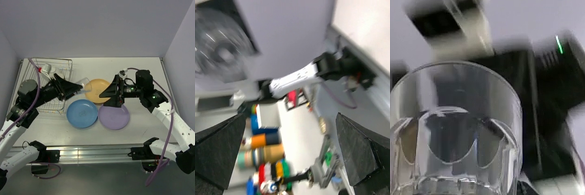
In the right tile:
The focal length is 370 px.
### What's the depth to pixel (x=535, y=112)?
(1) 14.9 cm
(2) 7.6 cm
(3) 29.0 cm
(4) 56.6 cm
(3)

### Okay, how far behind pixel (x=408, y=139) does pixel (x=553, y=148) sit?
(1) 13.4 cm
(2) 26.0 cm
(2)

### Is pixel (x=581, y=188) at a shallower depth than pixel (x=494, y=135)?
(1) Yes
(2) No
(2)

### Is pixel (x=457, y=118) nearer to the point the photo was taken from than pixel (x=477, y=39)?
(1) Yes
(2) No
(1)

### how far is pixel (x=477, y=39) from pixel (x=553, y=148) in real life
(1) 15.0 cm
(2) 6.9 cm
(1)

